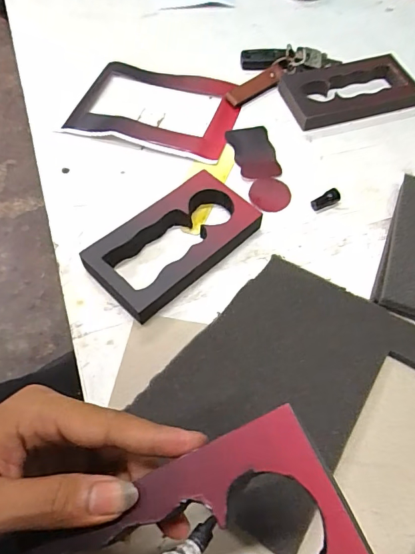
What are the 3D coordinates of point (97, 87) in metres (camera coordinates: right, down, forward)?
(-0.140, -0.242, 0.519)

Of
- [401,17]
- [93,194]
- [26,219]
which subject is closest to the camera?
[93,194]

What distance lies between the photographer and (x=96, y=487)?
188mm

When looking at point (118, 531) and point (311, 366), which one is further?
point (311, 366)

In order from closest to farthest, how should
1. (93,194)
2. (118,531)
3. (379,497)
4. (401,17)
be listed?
1. (118,531)
2. (379,497)
3. (93,194)
4. (401,17)

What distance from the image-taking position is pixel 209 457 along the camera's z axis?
181mm

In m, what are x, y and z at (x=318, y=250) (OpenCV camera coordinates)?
(0.103, -0.025, 0.380)

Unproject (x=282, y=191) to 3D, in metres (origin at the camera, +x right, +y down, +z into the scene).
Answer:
(0.077, -0.088, 0.415)

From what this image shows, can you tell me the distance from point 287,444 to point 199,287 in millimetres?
204

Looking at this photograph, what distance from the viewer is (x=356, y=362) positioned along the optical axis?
0.313 metres

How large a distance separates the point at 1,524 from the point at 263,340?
206 mm

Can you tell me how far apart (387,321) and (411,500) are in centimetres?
12.6

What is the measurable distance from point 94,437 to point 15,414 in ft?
0.131

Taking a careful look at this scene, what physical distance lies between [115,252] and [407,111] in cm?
37.3

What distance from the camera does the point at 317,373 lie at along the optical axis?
0.310 meters

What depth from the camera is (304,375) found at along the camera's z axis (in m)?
0.309

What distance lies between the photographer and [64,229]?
0.401m

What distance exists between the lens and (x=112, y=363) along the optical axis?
329mm

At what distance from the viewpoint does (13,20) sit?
0.652 meters

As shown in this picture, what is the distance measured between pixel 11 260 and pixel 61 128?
89.9 cm

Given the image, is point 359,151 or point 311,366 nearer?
point 311,366

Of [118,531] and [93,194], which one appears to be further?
[93,194]

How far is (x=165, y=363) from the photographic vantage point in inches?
12.36
